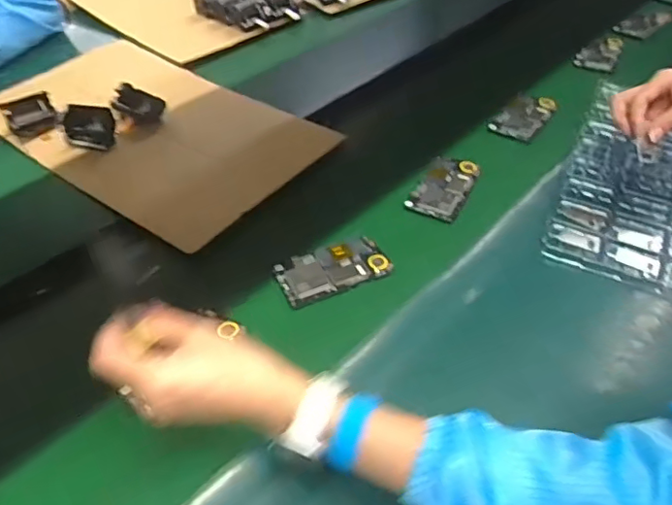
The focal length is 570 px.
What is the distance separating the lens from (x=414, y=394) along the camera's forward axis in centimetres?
61.4

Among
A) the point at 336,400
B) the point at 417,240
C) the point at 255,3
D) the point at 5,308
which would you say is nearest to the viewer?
the point at 336,400

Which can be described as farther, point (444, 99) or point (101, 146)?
point (444, 99)

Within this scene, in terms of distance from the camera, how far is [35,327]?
0.623m

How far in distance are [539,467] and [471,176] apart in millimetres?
456

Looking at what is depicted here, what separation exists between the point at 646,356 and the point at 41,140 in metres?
0.816

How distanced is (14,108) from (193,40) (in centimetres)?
36.5

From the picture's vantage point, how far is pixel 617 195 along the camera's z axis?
71.2cm

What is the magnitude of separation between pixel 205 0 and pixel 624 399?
97.8cm

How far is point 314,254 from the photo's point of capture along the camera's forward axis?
66.4 cm

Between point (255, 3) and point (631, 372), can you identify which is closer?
point (631, 372)

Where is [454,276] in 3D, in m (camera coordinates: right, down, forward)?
(0.130, 0.026, 0.631)

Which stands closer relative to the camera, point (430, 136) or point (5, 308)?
point (5, 308)

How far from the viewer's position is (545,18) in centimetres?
85.7

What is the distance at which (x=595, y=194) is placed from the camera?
0.717 metres

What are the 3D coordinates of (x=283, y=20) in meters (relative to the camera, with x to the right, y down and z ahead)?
(-0.099, -0.435, 1.072)

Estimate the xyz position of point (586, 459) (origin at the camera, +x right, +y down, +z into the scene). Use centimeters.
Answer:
(15.9, 13.2, 36.5)

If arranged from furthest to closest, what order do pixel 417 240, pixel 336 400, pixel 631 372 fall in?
1. pixel 417 240
2. pixel 631 372
3. pixel 336 400

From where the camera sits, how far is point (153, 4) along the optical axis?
111.3cm

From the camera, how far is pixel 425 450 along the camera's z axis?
1.243 ft

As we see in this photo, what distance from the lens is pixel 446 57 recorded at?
1036mm

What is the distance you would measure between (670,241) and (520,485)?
1.428 ft

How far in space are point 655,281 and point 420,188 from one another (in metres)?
0.284
